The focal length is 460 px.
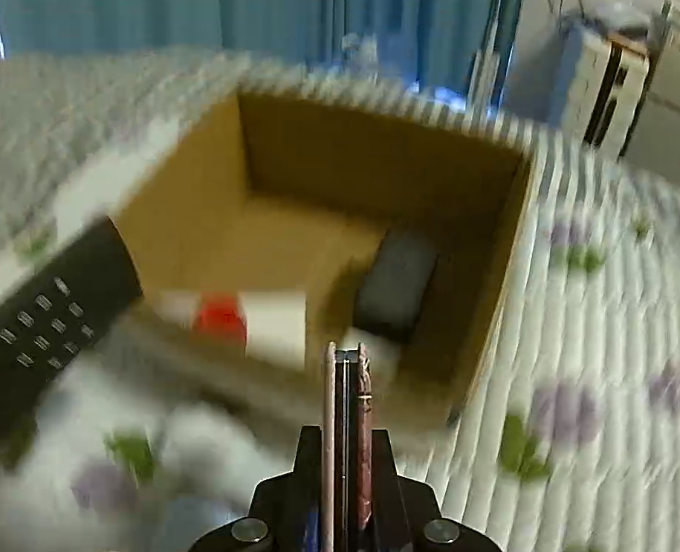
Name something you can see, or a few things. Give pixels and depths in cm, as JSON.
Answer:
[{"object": "box", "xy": [195, 195], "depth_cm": 32.2}]

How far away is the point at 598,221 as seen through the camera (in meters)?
0.344

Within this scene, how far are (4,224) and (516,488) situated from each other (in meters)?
0.440

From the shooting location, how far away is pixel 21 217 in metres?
0.338

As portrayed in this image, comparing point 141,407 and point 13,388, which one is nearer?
point 13,388

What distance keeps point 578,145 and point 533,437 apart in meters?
0.370

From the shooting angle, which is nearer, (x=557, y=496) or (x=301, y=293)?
(x=557, y=496)

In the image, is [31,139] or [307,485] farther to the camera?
[31,139]

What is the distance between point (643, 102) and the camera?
4.277 ft

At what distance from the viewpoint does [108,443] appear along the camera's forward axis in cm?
26.5

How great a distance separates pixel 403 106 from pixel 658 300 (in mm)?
336

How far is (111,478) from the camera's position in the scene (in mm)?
246

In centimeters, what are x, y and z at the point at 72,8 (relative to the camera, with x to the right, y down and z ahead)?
(-67.4, -70.4, 87.8)

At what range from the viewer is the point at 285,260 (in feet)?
1.156

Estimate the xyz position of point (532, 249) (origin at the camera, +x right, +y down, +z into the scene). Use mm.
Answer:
(151, -23, 339)

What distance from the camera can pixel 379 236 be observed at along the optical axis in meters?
0.361

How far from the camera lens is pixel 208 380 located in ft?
0.880

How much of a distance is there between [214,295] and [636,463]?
0.998 feet
